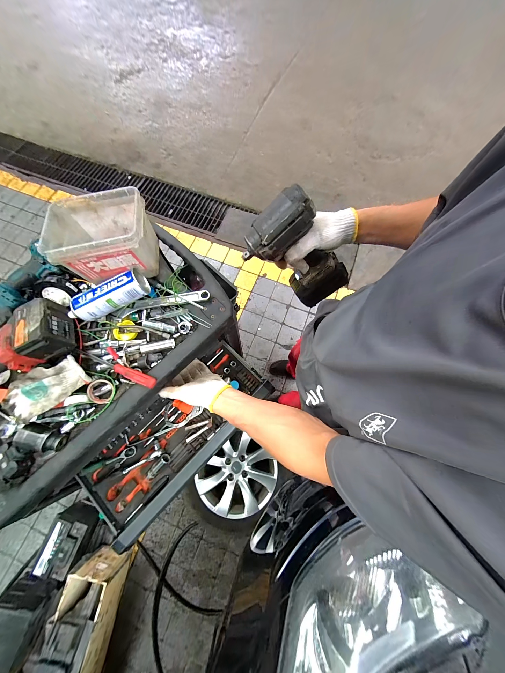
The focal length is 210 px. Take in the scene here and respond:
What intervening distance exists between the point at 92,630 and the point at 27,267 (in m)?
1.529

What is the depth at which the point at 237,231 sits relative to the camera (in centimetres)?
185.3

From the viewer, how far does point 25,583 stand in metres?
1.096

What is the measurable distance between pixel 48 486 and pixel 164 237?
0.638 metres

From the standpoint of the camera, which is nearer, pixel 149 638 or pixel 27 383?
pixel 27 383

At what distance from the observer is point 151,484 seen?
0.594 meters

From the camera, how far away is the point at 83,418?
1.555 ft

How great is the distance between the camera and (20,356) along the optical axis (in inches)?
16.98

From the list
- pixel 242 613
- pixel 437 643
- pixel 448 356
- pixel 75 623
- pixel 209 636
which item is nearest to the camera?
pixel 448 356

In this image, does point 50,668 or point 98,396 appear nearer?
point 98,396

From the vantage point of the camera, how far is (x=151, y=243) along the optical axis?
0.527 m

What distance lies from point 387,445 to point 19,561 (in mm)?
2087

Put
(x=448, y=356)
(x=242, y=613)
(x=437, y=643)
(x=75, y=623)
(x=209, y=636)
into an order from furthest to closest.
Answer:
(x=209, y=636)
(x=75, y=623)
(x=242, y=613)
(x=437, y=643)
(x=448, y=356)

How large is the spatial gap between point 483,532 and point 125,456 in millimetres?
715

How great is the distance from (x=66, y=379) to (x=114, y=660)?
5.418 ft

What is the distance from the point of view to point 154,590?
116.0 centimetres

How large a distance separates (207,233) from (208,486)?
1.813 meters

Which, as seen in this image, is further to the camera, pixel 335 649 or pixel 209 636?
pixel 209 636

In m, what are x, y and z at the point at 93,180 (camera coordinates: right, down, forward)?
(-1.487, -1.461, 1.986)

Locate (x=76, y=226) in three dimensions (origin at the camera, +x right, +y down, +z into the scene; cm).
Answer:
(-43.2, -27.0, 52.2)

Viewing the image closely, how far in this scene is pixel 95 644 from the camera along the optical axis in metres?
0.982

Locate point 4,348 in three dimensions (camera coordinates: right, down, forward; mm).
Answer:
(-485, 24, 416)

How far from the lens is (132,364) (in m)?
0.511
